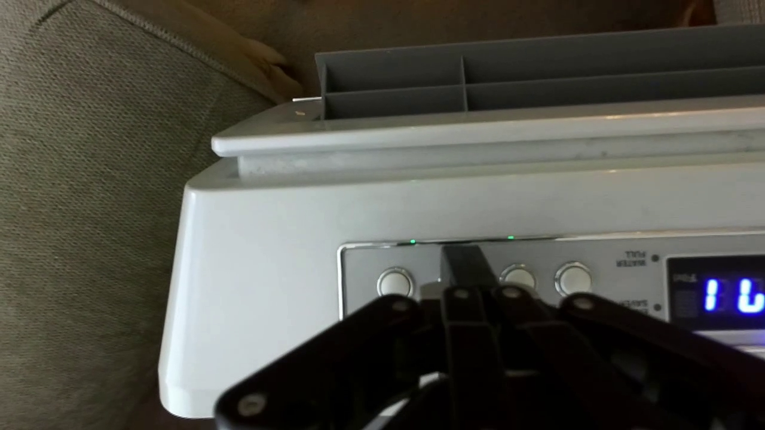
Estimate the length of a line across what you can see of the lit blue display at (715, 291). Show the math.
True span ~ 3.0 cm
Endpoints: (715, 256), (717, 330)
Span in pixels = sqrt((717 - 715)**2 + (330 - 256)**2) = 74 px
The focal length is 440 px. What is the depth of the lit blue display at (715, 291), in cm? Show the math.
Depth = focal length * true span / span in pixels = 440 * 3.0 / 74 = 17.8 cm
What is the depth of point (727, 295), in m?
0.175
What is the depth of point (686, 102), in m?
0.192
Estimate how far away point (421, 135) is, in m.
0.189
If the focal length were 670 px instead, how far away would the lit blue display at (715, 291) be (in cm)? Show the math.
Depth = focal length * true span / span in pixels = 670 * 3.0 / 74 = 27.2 cm
